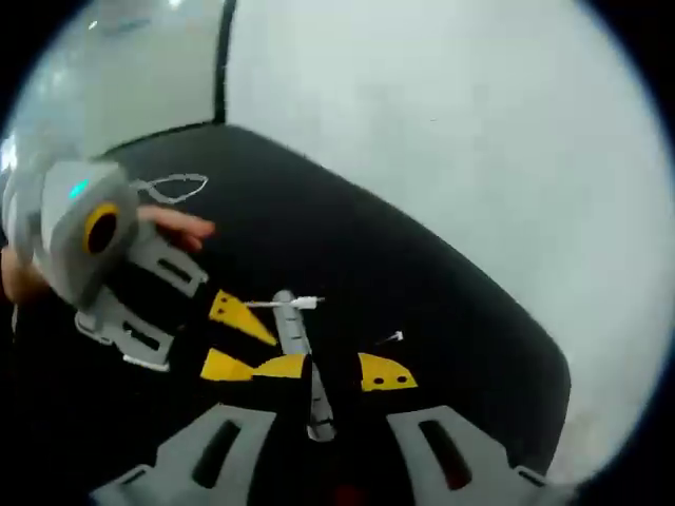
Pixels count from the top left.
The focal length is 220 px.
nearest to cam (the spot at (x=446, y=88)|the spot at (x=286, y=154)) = The spot at (x=446, y=88)
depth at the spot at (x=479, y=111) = 19.3 centimeters
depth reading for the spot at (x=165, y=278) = 11.1 centimeters
